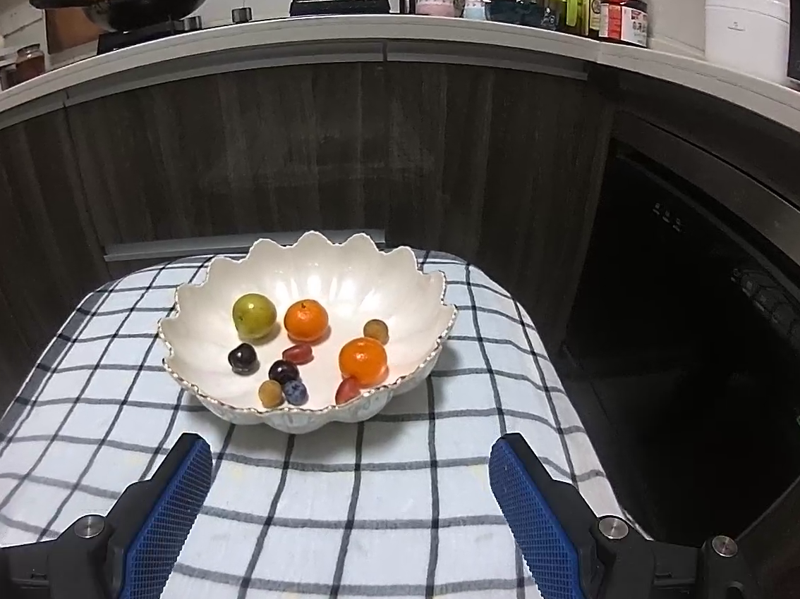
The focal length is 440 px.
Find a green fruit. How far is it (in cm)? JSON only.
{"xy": [252, 314], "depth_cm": 44.3}
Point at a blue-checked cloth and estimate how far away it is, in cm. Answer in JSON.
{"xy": [350, 595], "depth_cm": 24.8}
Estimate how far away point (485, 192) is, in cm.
74.2
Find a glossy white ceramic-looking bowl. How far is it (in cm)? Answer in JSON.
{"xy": [358, 282], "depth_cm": 51.1}
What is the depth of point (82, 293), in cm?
86.9
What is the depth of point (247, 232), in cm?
79.7
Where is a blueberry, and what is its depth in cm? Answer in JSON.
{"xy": [295, 391], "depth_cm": 38.4}
